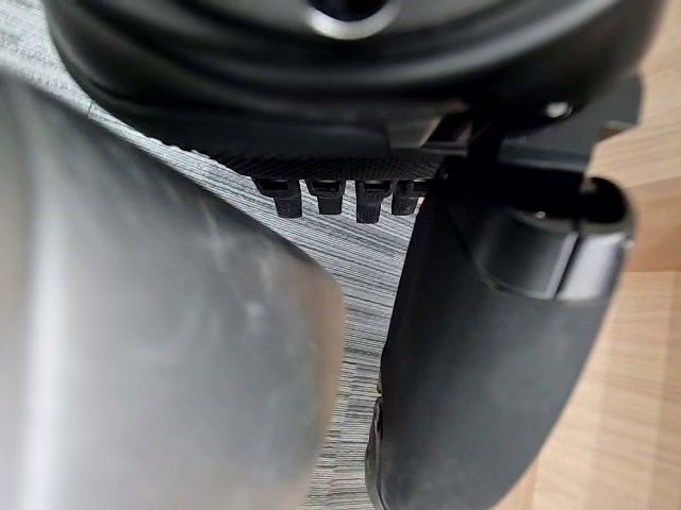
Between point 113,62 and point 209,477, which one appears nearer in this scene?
point 113,62

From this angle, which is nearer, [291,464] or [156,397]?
[156,397]

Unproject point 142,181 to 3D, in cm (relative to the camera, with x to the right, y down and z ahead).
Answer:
(-4.8, -2.0, 7.2)

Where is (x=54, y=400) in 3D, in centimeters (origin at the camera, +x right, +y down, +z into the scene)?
(-5.3, 2.3, 5.5)

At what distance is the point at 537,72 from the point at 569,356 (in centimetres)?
4.2

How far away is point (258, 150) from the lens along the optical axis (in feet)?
0.201

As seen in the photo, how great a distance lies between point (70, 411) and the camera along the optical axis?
2.24 inches

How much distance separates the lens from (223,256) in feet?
0.275

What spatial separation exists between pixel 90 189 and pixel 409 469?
0.088 m

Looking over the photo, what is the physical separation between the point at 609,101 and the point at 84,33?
0.245ft

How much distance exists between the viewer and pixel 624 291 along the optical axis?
0.573 metres

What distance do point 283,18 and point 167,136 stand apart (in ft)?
0.114

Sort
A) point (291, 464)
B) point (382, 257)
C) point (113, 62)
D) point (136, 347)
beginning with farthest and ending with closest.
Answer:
point (382, 257)
point (291, 464)
point (136, 347)
point (113, 62)

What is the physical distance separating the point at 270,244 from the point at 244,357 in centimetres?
3.4

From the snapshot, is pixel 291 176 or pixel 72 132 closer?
pixel 72 132

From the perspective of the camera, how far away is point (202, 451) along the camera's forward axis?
75 mm

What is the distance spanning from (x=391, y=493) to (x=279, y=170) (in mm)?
83

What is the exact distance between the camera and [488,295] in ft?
0.158

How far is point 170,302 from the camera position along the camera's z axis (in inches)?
2.85

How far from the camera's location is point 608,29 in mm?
38

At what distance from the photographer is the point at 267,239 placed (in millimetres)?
97

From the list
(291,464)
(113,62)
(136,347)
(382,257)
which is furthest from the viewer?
(382,257)

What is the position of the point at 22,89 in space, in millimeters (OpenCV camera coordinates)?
(-67, -36, 61)
